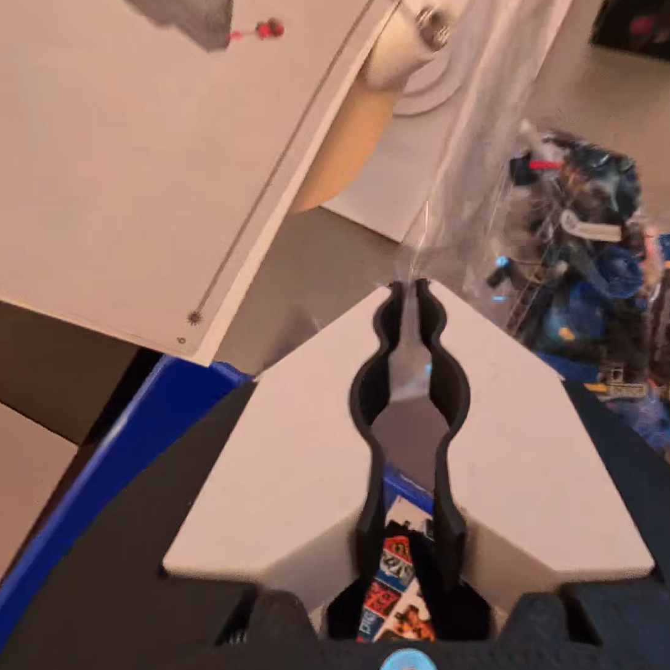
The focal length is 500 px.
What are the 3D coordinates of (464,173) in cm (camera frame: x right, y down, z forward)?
(4.5, -5.4, 15.9)

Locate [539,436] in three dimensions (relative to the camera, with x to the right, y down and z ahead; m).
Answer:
(0.035, 0.017, 0.078)

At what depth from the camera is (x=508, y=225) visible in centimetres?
28.3

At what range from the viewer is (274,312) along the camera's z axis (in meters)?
0.327

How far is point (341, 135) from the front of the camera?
0.159m

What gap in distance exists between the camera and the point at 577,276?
0.873 ft

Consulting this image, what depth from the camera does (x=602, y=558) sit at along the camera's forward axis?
0.194 feet

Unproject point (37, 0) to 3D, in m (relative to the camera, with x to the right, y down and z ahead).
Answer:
(-0.058, -0.068, 0.111)

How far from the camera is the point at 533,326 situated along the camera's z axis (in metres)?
0.273

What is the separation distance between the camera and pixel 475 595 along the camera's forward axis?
27.4cm

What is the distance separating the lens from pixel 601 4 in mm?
306

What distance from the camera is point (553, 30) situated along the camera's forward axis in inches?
12.08
